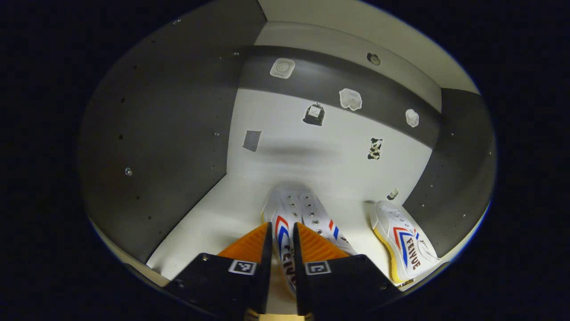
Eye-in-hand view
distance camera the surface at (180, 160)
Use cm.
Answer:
13.3 cm.
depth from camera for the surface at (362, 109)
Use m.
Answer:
0.207 m.
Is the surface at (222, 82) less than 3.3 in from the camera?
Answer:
No.
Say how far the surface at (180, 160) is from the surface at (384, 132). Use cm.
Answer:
33.2 cm.
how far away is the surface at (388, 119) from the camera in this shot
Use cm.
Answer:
20.8 cm.
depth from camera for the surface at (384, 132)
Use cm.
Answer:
22.1 cm.
